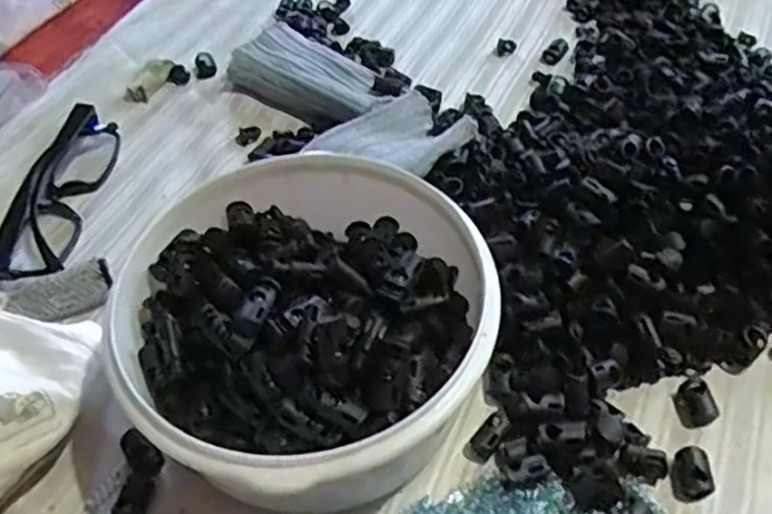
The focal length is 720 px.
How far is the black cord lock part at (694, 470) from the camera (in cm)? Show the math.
Edge pixels: (692, 445), (692, 503)
True span ≈ 2.5 cm
Span in the image = 503 − 445 = 58 px
Depth = focal length × true span / span in the image = 720 × 2.5 / 58 = 31.0 cm
